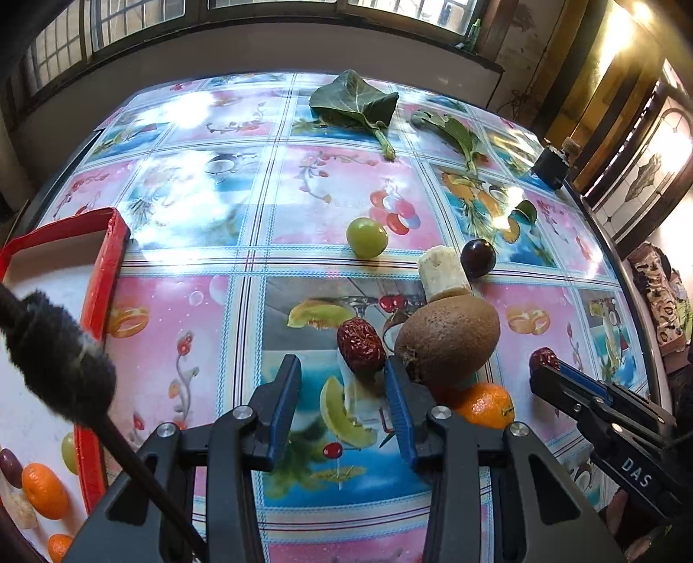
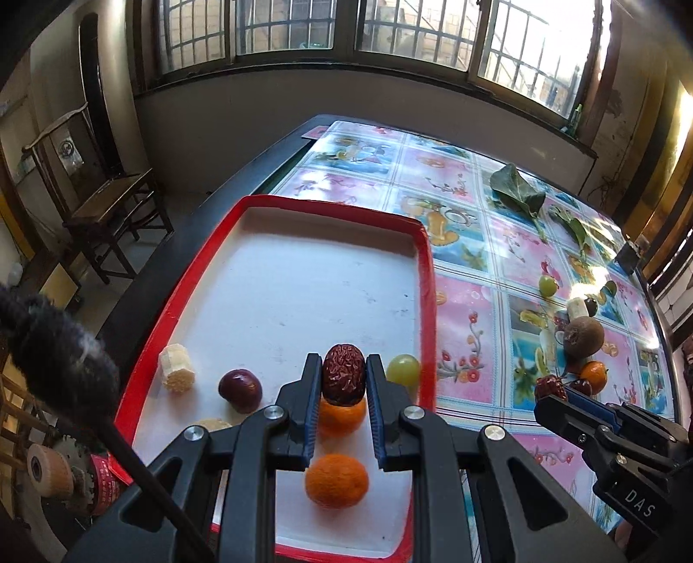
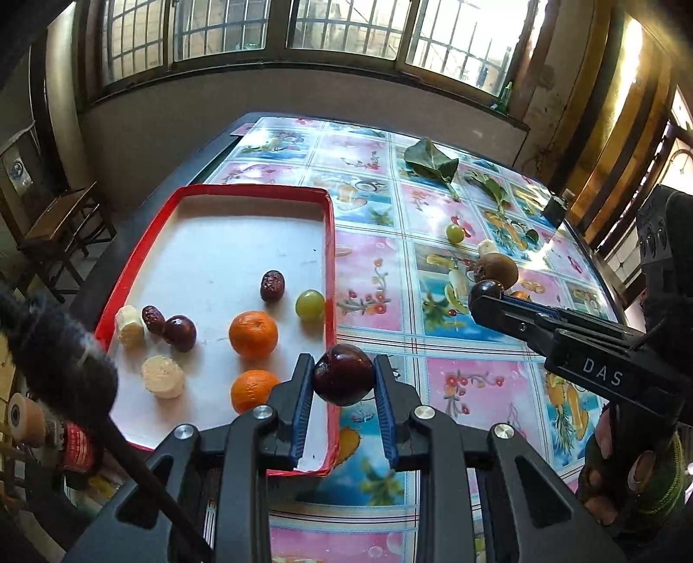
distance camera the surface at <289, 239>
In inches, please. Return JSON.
{"estimate_in": 11.1}
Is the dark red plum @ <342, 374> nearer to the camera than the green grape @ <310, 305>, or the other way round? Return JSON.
{"estimate": "dark red plum"}
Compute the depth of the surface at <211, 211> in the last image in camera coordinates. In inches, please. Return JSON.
{"estimate_in": 11.5}
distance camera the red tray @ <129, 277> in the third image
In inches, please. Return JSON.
{"estimate_in": 7.9}
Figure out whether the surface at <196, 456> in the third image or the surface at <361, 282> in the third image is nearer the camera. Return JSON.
{"estimate": "surface at <196, 456> in the third image"}
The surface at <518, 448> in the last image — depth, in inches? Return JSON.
{"estimate_in": 2.2}
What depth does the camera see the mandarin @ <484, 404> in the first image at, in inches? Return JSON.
{"estimate_in": 4.1}
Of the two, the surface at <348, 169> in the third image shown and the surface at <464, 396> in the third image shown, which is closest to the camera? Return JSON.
{"estimate": "surface at <464, 396> in the third image shown"}
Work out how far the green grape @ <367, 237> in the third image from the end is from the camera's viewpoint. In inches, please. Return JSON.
{"estimate_in": 6.1}
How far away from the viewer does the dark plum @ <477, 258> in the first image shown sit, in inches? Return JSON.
{"estimate_in": 6.4}
